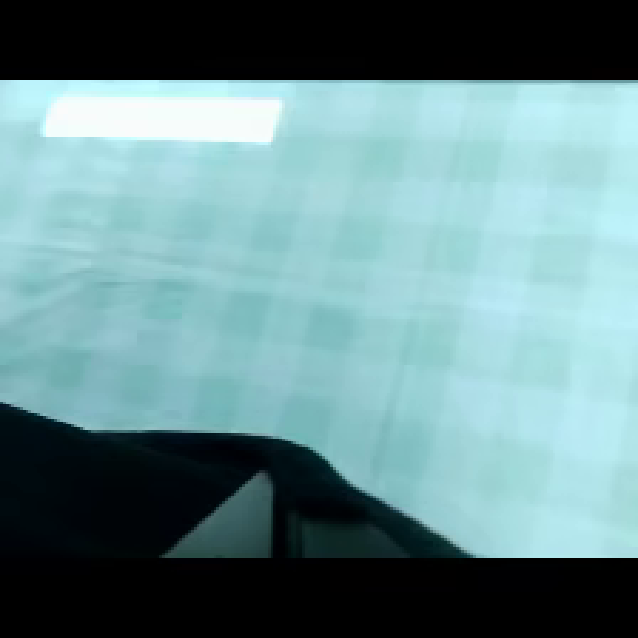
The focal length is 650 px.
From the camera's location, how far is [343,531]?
14.4 centimetres

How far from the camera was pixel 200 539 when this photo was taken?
0.138 metres

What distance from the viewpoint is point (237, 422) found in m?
0.495

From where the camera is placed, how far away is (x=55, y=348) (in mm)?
561
